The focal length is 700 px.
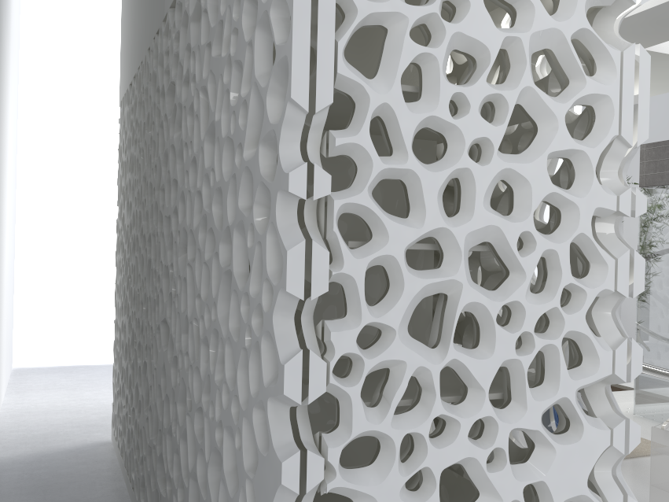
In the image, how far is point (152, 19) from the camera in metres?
4.43

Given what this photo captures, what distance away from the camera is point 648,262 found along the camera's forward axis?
7.15 meters

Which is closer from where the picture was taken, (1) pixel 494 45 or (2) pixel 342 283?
(2) pixel 342 283

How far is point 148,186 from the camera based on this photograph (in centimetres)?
446

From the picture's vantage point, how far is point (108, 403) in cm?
800

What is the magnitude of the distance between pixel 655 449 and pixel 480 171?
8.11 feet

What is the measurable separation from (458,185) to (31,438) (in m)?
5.72

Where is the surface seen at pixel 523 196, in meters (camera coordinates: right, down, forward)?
(0.59, -0.17, 2.15)

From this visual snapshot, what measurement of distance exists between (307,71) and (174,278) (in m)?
1.90

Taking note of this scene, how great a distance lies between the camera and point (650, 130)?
43.7 feet

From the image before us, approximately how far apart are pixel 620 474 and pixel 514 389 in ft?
1.90

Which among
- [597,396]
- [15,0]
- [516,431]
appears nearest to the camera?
[597,396]

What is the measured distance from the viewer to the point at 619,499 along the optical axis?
89.9 inches

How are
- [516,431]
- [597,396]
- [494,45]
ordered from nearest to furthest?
[494,45] → [597,396] → [516,431]

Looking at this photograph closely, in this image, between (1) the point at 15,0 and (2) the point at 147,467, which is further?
(1) the point at 15,0

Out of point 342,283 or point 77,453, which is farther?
point 77,453

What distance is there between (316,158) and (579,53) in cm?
104

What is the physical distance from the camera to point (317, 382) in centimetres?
188

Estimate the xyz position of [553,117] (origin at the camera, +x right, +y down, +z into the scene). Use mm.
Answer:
(683, -417, 2169)

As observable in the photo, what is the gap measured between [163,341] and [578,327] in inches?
92.4

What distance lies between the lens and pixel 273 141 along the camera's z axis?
2.05 m

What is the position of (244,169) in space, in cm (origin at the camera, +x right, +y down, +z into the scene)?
(-29, -26, 227)

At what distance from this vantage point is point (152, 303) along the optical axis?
4153mm
